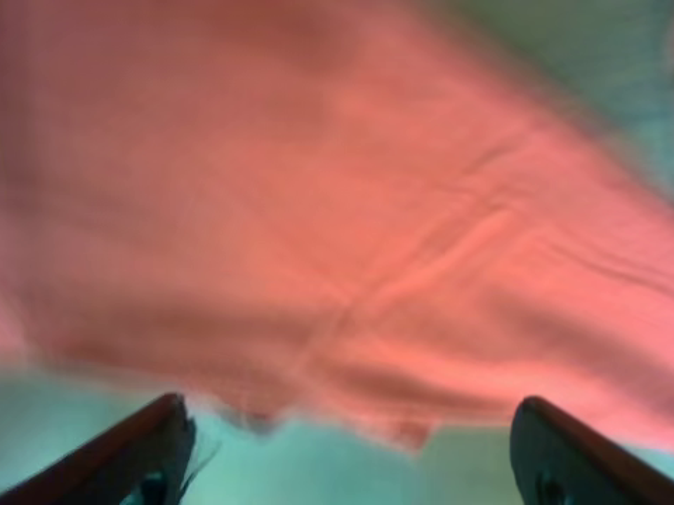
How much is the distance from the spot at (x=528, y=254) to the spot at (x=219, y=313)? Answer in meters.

0.196m

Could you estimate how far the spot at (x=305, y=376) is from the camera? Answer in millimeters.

298mm

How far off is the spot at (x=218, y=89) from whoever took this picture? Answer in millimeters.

231mm

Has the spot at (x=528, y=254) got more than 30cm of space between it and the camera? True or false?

false

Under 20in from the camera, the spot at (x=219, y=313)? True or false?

true

